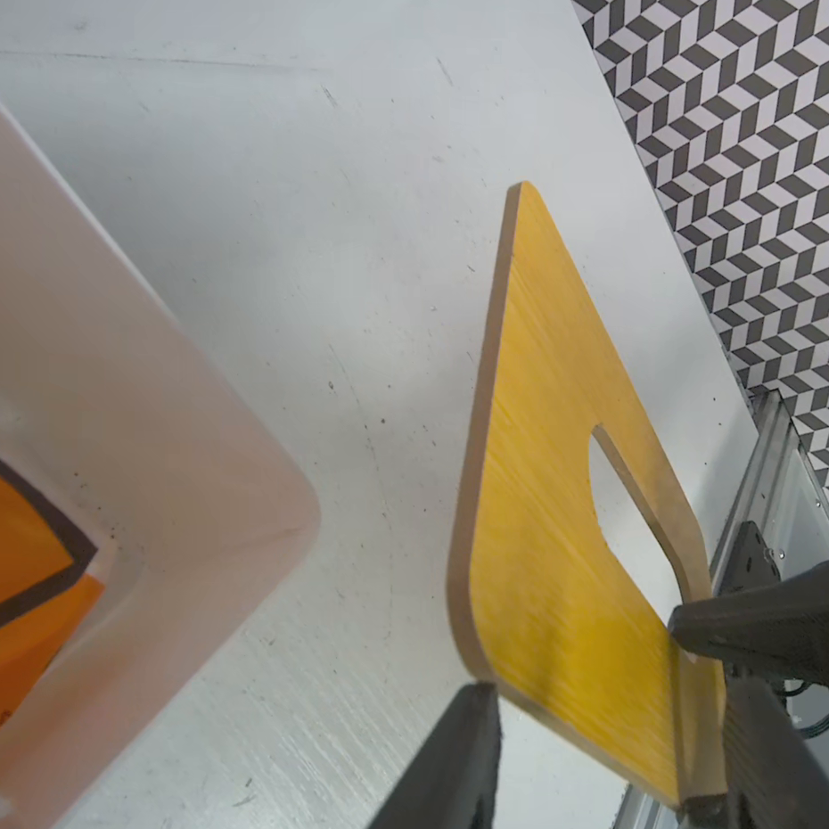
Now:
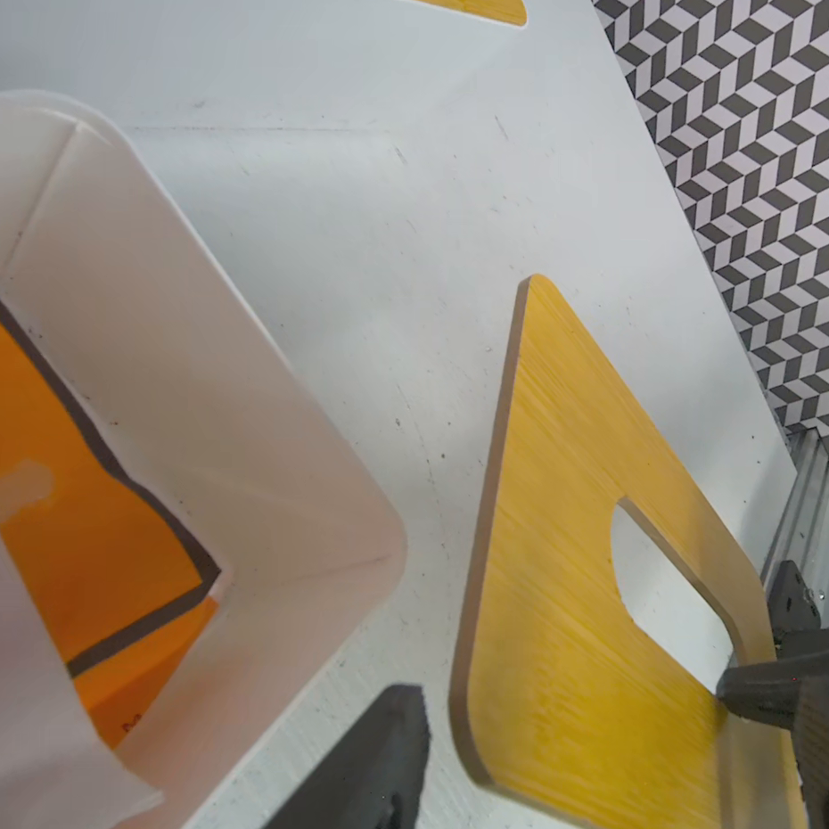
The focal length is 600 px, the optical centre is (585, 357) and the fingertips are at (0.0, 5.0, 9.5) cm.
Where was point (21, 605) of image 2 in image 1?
out of view
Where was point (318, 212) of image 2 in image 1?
[233, 157]
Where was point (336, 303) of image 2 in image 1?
[255, 257]
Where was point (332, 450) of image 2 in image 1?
[227, 412]
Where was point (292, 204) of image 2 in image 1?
[202, 147]
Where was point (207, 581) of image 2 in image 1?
[80, 560]
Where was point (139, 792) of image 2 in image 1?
out of view
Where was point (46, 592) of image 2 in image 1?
out of view
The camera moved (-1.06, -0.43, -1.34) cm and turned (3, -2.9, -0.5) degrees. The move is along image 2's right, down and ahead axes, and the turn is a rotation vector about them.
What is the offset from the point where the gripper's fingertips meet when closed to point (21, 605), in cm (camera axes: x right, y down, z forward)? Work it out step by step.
Match in image 1: out of view, so can't triangulate
Depth by eye: about 11.2 cm
Right of the camera: about -10.6 cm
Down from the camera: about 4.3 cm
Offset = (right, down, depth) - fingertips = (-10.6, 4.3, 11.2) - (0.0, 5.0, 9.5) = (-10.6, -0.7, 1.7) cm
Would the fingertips close on that exact spot? no
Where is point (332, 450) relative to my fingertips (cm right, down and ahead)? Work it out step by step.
Match in image 1: (227, 412)
Lens distortion: small
Without the rotation = (227, 412) rotated by (-3, 2.9, 0.5) degrees = (264, 439)
Parallax in x = 264 - 332 = -68 px
Pixels from centre = 264 - 585 = -321 px
Depth = (focal length * move right - pixels from centre * move ahead) / parallax = (600 * (-1.06) - (-321) * (-1.34)) / (-68) = (-636 - 430.14) / (-68) = -1066.14 / (-68) = 15.7 cm
Right of the camera: about -6.7 cm
Down from the camera: about 2.3 cm
Offset = (right, down, depth) - fingertips = (-6.7, 2.3, 15.7) - (0.0, 5.0, 9.5) = (-6.7, -2.7, 6.2) cm
Would the fingertips close on that exact spot? no
